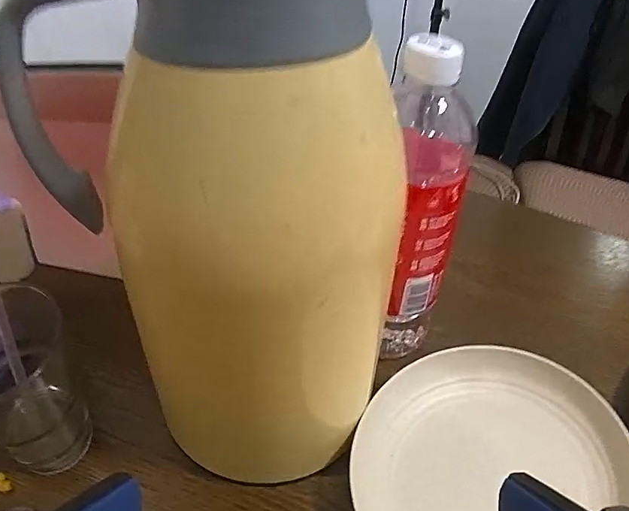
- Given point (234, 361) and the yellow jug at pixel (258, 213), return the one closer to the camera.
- The yellow jug at pixel (258, 213).
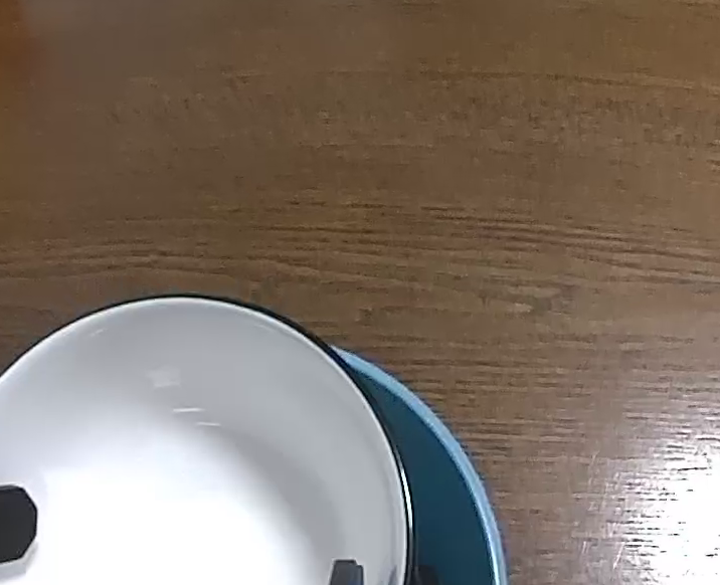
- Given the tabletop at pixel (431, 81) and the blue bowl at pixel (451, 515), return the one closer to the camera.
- The blue bowl.
